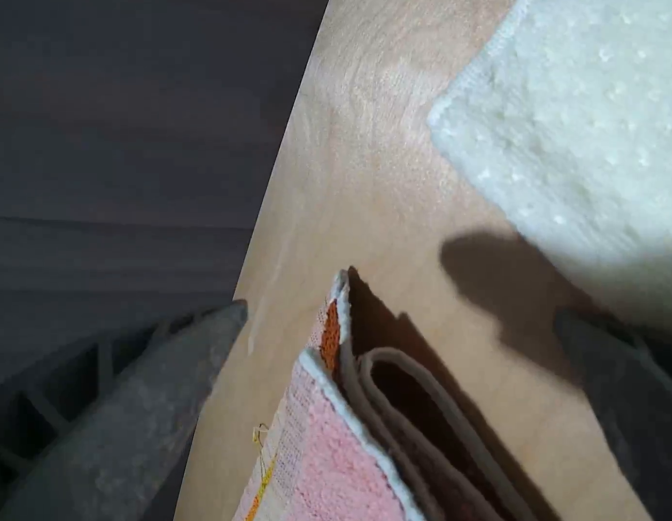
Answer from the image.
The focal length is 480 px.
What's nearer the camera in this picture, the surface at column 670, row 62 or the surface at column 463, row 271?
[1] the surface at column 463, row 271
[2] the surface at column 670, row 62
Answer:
2
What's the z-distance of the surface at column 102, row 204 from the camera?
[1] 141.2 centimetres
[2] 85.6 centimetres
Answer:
2
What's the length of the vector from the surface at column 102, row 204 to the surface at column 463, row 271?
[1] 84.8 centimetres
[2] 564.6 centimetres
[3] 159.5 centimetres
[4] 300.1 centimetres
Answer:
1
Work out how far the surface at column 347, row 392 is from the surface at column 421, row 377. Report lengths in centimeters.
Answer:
2.5 centimetres
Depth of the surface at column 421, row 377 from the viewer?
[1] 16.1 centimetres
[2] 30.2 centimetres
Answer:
1
